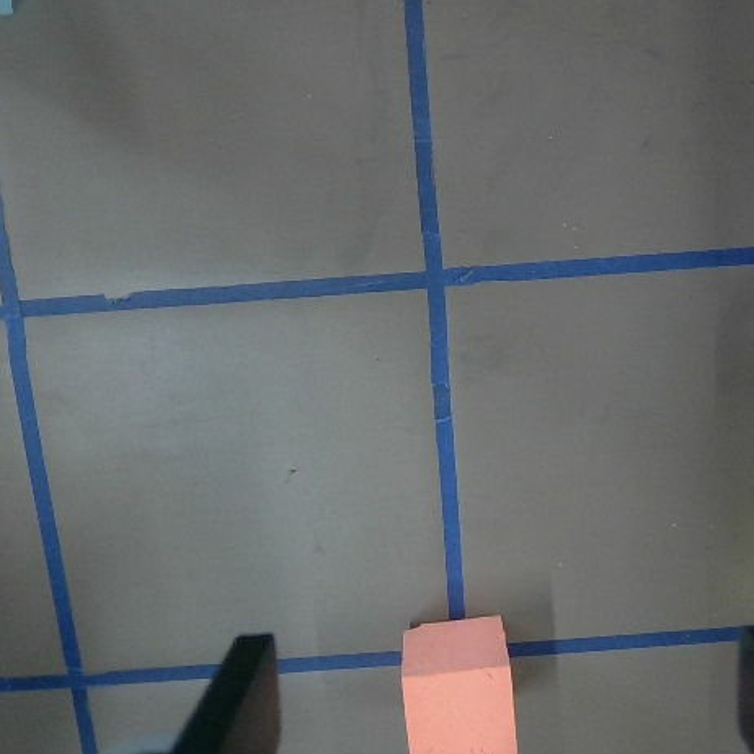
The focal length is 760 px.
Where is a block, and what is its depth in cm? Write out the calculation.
Position in the image: (456, 676)
Endpoints: (403, 697), (512, 687)
Apparent size = √((512 - 403)² + (697 - 687)²) = 109 px
Real size ≈ 6.1 cm
Distance = focal length · real size / apparent size = 760 · 6.1 / 109 = 42.5 cm
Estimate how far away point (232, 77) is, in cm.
41.5
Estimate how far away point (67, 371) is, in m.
0.45
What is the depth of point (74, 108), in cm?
41.6
